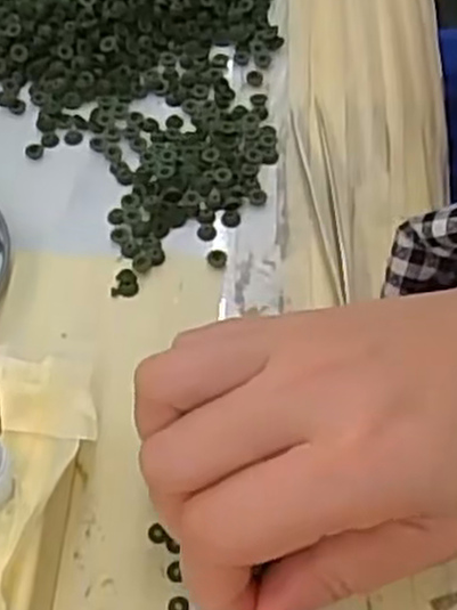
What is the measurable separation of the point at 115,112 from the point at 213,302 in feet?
0.324

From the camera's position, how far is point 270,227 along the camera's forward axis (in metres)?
0.323

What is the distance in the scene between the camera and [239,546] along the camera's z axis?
0.692ft

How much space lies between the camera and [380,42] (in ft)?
1.226

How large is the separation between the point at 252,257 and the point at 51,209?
78mm

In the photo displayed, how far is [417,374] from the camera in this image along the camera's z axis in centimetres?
22.1

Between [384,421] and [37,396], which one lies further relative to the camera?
[37,396]

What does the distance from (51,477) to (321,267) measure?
0.413 ft

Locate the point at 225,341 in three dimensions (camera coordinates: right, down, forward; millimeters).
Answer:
(-1, 10, 239)

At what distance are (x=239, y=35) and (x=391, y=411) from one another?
0.217 m

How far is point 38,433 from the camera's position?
9.55 inches

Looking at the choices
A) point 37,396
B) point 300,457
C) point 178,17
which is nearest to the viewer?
point 300,457

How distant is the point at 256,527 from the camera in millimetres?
209

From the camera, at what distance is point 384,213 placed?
326 millimetres

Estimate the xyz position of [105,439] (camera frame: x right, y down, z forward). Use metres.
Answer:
(-0.039, 0.042, 0.275)

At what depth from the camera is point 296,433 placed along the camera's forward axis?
214 millimetres

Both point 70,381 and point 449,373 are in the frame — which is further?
point 70,381

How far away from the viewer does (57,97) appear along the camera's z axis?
1.157ft

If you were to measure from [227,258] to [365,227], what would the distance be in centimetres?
5.2

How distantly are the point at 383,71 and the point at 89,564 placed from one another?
0.749ft

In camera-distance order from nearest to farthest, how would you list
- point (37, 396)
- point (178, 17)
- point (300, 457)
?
point (300, 457) < point (37, 396) < point (178, 17)

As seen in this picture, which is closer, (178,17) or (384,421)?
(384,421)

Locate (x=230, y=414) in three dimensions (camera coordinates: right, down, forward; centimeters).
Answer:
(0.0, 2.8, 22.3)
